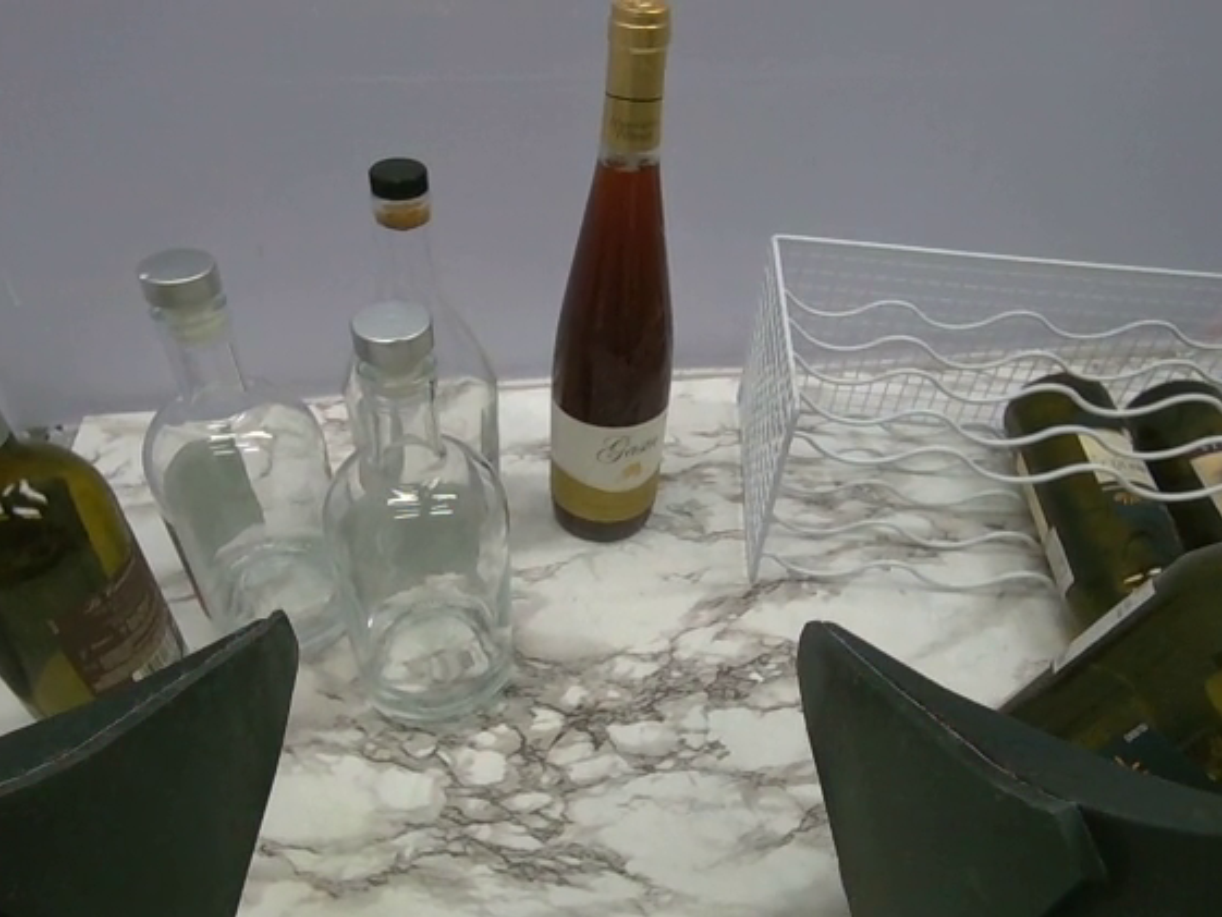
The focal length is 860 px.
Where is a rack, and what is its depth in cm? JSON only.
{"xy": [909, 506], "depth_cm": 63.5}
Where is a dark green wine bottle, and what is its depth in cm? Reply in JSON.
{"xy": [1166, 687], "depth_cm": 27.9}
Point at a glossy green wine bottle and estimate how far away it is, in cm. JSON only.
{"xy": [1107, 539], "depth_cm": 52.3}
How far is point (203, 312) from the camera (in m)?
0.381
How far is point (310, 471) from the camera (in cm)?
45.6
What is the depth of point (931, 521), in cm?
62.4
